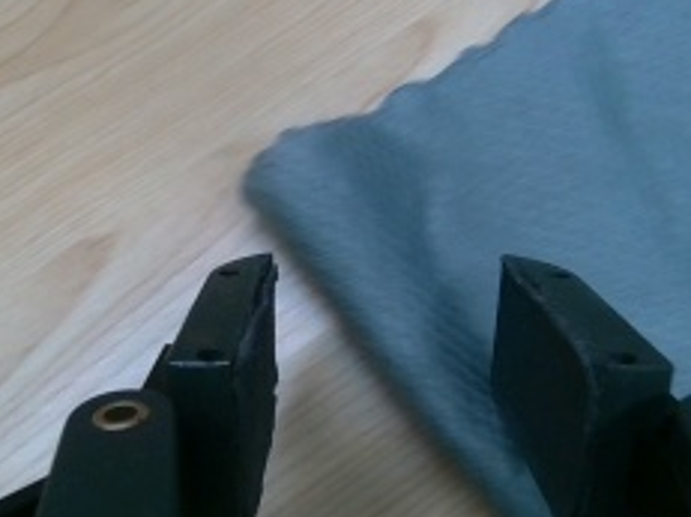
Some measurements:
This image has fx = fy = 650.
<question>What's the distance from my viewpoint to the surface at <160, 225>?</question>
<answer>Approximately 0.13 m</answer>
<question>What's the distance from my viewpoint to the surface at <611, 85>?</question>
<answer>Approximately 0.14 m</answer>
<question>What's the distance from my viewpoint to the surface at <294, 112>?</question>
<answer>Approximately 0.14 m</answer>
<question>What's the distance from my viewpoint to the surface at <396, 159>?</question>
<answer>Approximately 0.13 m</answer>
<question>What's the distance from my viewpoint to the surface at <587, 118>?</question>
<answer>Approximately 0.13 m</answer>
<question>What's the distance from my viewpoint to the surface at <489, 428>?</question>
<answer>Approximately 0.11 m</answer>
